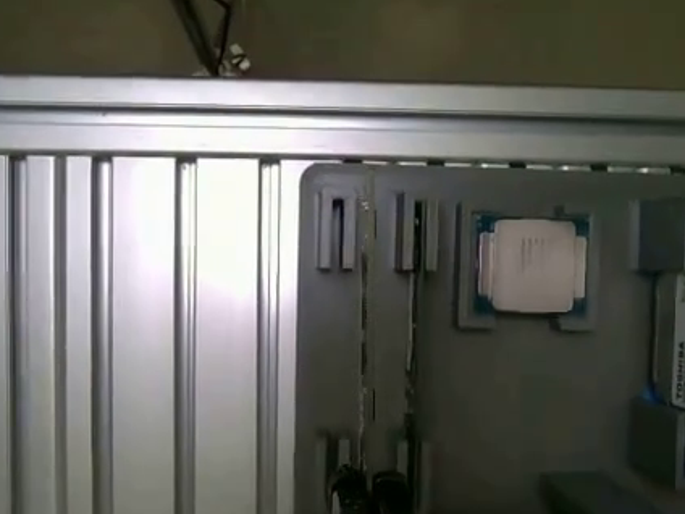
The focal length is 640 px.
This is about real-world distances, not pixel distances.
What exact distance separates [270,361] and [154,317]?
0.06 m

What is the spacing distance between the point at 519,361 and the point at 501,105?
4.77 inches

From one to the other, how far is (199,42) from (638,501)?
1.841 ft

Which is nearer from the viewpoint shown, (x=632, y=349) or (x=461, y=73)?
(x=632, y=349)

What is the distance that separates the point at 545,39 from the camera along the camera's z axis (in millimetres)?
1165

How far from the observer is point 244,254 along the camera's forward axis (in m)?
0.30

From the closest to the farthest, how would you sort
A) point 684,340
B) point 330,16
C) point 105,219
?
point 684,340 → point 105,219 → point 330,16

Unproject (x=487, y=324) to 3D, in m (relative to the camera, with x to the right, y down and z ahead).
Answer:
(0.065, 0.030, 0.287)

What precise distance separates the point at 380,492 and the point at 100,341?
7.81 inches

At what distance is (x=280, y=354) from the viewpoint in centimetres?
29.9

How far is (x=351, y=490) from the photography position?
13.9cm

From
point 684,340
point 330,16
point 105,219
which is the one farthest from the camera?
point 330,16

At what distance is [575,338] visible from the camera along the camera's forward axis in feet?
0.99

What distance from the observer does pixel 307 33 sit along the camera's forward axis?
3.701ft

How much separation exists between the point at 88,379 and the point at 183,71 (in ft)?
3.00

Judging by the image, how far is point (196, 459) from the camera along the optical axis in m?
0.29

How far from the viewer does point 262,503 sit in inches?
11.62

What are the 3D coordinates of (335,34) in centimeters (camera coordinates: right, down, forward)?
(-1.4, -38.4, 113.3)

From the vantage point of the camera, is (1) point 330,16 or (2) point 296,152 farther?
(1) point 330,16

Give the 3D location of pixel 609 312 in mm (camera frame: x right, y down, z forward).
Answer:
(125, 27, 302)

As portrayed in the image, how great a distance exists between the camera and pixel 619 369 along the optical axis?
0.990ft

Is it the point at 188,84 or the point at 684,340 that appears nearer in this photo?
the point at 684,340

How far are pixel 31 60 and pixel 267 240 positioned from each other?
985mm
